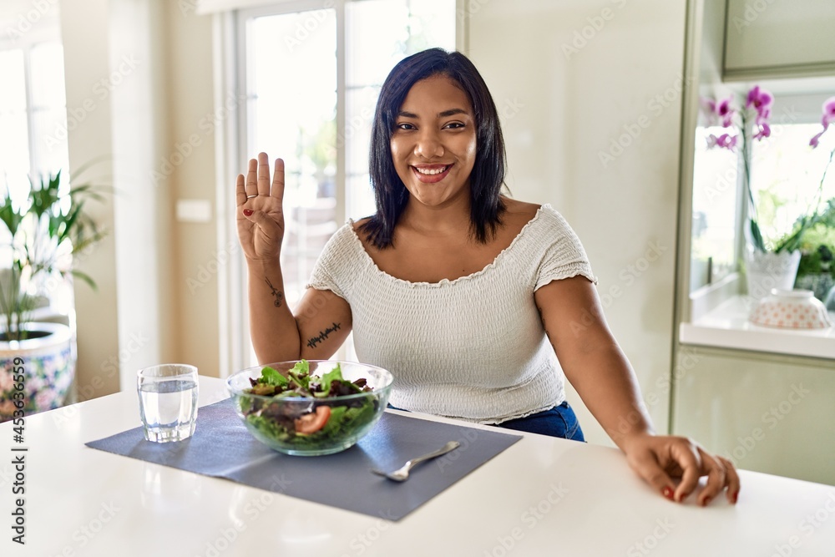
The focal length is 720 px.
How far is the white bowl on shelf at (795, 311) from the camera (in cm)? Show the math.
Endpoints: (749, 316), (830, 321)
Physical size ~ 22.2 cm
Apparent size = sqrt((830 - 749)**2 + (321 - 316)**2) = 81 px
Depth = focal length * physical size / apparent size = 720 * 22.2 / 81 = 197.3 cm
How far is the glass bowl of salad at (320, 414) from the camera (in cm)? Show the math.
Endpoints: (227, 383), (393, 383)
Physical size ~ 22.3 cm
Apparent size = 393 - 227 = 166 px
Depth = focal length * physical size / apparent size = 720 * 22.3 / 166 = 96.7 cm
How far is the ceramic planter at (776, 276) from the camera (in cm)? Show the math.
Endpoints: (744, 264), (799, 264)
Physical size ~ 16.9 cm
Apparent size = 799 - 744 = 55 px
Depth = focal length * physical size / apparent size = 720 * 16.9 / 55 = 221.2 cm
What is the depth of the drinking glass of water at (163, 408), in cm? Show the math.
Endpoints: (168, 364), (168, 442)
Physical size ~ 11.5 cm
Apparent size = 442 - 364 = 78 px
Depth = focal length * physical size / apparent size = 720 * 11.5 / 78 = 106.2 cm
